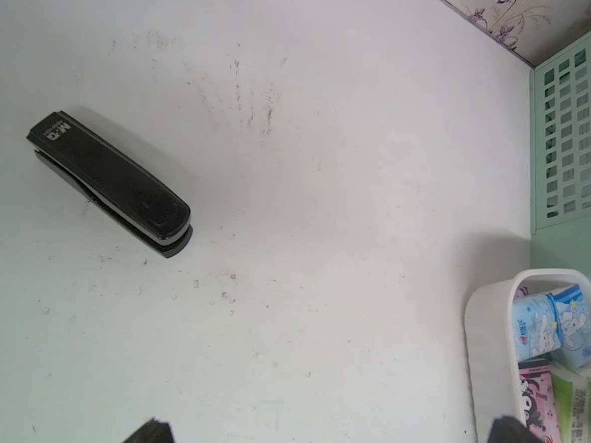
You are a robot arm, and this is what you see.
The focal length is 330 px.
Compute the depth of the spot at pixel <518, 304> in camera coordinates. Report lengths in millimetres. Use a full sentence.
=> The camera sees the spot at pixel <518, 304> at a depth of 302 millimetres.
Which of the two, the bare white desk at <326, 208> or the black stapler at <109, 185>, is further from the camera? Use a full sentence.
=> Of the bare white desk at <326, 208> and the black stapler at <109, 185>, the more distant from the viewpoint is the bare white desk.
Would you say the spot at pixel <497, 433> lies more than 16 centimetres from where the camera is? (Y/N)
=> N
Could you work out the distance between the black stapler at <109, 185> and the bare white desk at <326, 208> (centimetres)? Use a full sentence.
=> The estimated distance from the bare white desk at <326, 208> to the black stapler at <109, 185> is 17.0 centimetres.
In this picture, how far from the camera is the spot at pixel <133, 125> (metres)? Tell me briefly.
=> The spot at pixel <133, 125> sits 0.276 metres from the camera.
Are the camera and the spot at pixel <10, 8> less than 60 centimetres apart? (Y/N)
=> Y
